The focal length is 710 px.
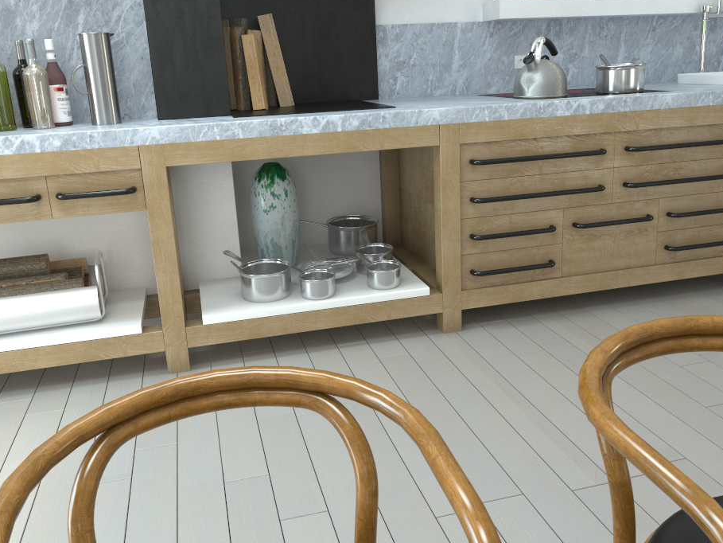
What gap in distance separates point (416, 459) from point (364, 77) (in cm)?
210

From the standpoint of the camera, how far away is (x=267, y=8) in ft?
11.0

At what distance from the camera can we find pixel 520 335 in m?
3.00

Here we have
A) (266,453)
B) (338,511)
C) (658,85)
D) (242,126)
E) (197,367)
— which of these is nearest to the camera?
(338,511)

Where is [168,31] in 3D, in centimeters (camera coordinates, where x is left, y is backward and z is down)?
(76, -276, -94)

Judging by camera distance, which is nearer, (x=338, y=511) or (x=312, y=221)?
(x=338, y=511)

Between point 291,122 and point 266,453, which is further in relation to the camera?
point 291,122

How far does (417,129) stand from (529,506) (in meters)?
1.52

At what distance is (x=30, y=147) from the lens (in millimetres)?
2475

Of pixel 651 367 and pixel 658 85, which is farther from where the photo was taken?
pixel 658 85

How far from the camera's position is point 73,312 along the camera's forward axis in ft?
8.83

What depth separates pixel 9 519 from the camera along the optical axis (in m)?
0.77

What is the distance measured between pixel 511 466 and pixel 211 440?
952 mm

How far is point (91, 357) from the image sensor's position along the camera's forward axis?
2723mm

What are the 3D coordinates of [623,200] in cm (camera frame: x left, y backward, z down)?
(-118, -312, -32)

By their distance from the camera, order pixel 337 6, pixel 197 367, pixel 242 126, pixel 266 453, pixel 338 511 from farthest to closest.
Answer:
pixel 337 6
pixel 197 367
pixel 242 126
pixel 266 453
pixel 338 511

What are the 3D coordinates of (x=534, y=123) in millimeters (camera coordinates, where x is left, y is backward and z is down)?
(-720, -2911, -616)

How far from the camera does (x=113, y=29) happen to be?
113 inches

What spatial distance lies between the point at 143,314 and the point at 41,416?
21.9 inches

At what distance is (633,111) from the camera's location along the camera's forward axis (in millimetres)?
3008

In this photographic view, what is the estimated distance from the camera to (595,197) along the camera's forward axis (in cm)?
309

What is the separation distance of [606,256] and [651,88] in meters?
0.94

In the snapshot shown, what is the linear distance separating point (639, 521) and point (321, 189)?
7.88ft
